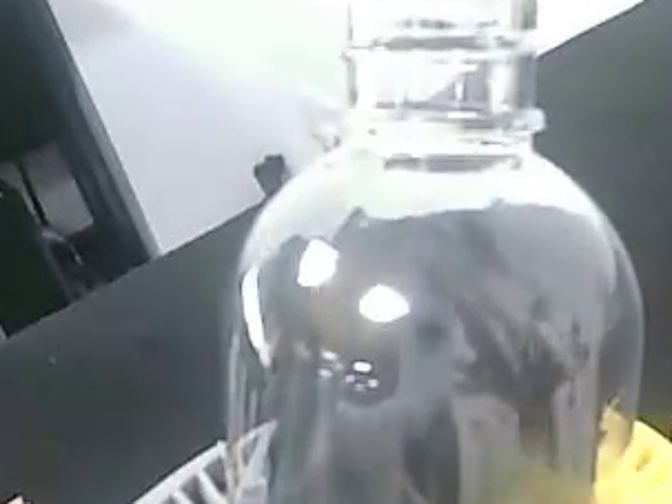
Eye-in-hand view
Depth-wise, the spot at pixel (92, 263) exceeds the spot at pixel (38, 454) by 1.2 m.
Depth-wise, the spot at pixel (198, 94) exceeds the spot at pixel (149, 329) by 1.2 m.
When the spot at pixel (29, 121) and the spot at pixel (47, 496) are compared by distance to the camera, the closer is the spot at pixel (47, 496).
